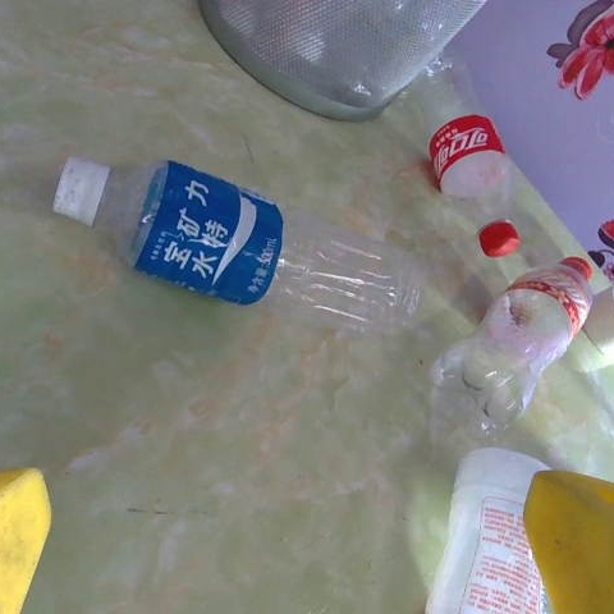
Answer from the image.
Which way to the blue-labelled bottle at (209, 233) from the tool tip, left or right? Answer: Left, as far as I can tell.
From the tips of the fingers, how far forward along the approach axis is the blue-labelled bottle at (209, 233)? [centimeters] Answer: Looks like 16.7 cm.
